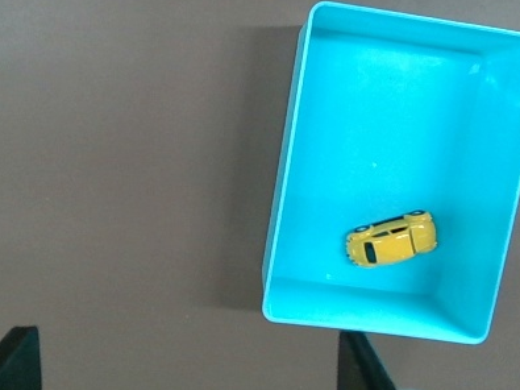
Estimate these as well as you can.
Edge to edge, how wide is the yellow beetle car? Reply in plain English.
Around 4.7 cm across.
I'd like to know the distance between the yellow beetle car @ <391, 240> and the turquoise bin @ <412, 108>. Reply in plain English.
I get 15.6 cm.
How big is the yellow beetle car along its longest side? Reply in plain English.
I'd guess 10.2 cm.
depth of the yellow beetle car
Reply in plain English.
I'd say 57.5 cm.
